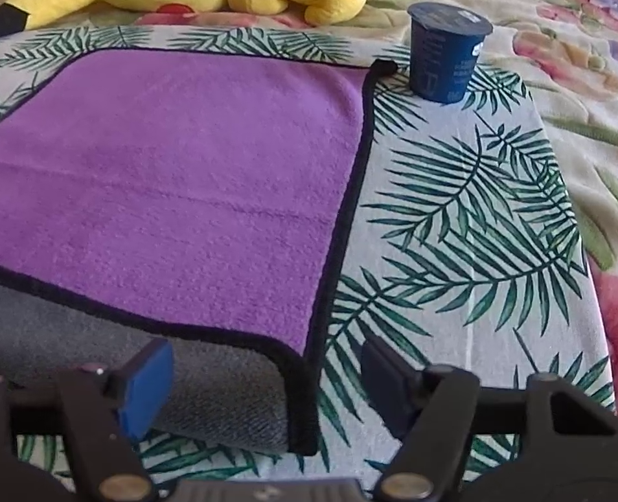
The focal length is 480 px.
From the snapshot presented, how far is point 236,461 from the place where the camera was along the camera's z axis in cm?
17.1

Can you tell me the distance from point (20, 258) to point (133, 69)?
0.710 feet

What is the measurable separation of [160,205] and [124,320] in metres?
0.08

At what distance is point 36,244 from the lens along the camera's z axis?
0.23 metres

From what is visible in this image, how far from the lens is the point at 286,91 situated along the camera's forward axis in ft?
1.14

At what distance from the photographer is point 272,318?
8.40 inches

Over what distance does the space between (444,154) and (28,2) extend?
1.654ft

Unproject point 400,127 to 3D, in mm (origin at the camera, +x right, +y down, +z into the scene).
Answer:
(66, -86, 329)

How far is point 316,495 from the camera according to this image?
0.184 ft

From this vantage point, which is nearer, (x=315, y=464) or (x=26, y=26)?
(x=315, y=464)

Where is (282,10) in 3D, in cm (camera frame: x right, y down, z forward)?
(-2.8, -29.1, 52.9)

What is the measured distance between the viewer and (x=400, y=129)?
327 millimetres

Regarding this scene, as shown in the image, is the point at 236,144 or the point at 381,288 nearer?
the point at 381,288

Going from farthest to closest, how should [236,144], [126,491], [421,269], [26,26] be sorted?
[26,26]
[236,144]
[421,269]
[126,491]

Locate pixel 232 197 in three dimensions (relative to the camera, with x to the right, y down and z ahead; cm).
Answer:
(-4.3, -3.0, 26.5)

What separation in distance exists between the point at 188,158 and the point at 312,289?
12.2 cm

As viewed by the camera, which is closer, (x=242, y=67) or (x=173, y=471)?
(x=173, y=471)

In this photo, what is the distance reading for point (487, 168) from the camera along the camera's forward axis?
303mm

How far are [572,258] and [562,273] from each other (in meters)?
0.01

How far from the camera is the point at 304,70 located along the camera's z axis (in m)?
0.37

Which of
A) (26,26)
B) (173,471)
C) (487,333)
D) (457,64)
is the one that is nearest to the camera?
(173,471)

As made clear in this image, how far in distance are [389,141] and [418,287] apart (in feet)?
0.40

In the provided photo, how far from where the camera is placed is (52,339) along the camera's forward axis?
0.604 feet
